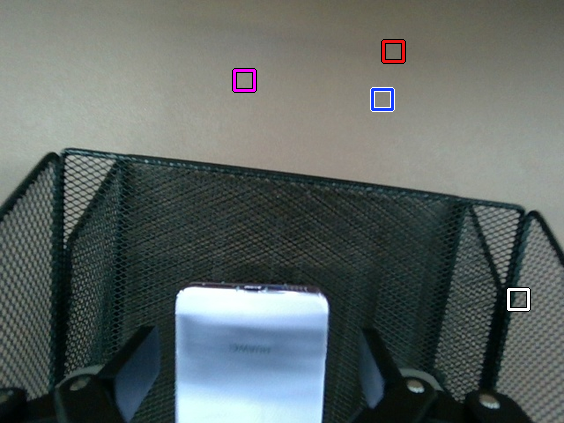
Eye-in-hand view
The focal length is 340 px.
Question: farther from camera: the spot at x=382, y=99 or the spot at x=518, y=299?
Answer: The spot at x=382, y=99.

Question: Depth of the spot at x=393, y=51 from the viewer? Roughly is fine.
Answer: 0.24 meters.

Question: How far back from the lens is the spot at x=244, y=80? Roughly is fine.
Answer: 0.23 meters.

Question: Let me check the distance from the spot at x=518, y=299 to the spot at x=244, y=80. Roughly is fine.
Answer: 0.21 meters.

